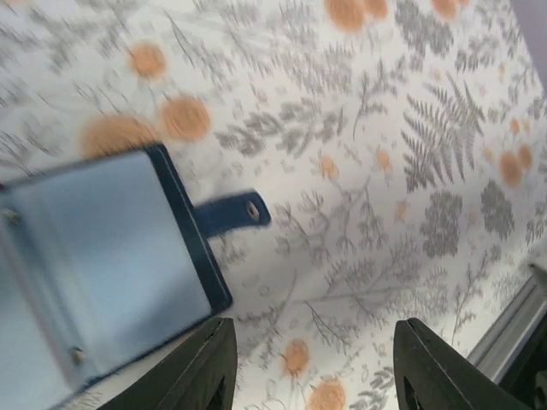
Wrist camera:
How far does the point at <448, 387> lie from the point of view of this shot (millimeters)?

60

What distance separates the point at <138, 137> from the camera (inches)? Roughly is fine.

8

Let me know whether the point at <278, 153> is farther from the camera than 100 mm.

yes

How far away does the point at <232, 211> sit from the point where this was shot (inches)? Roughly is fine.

9

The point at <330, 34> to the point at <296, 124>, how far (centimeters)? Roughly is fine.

9

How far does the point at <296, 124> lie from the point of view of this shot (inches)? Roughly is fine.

10

